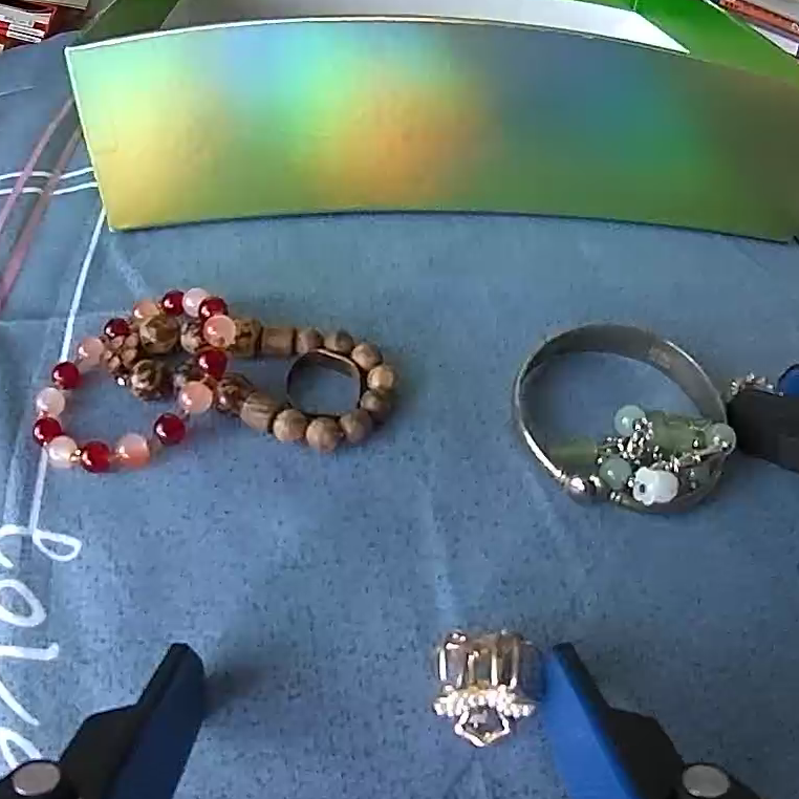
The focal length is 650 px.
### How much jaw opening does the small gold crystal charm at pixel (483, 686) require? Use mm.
18 millimetres

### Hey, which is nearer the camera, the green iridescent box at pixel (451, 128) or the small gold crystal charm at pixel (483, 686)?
the small gold crystal charm

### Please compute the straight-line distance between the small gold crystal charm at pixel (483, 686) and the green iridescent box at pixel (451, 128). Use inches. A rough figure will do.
6 inches

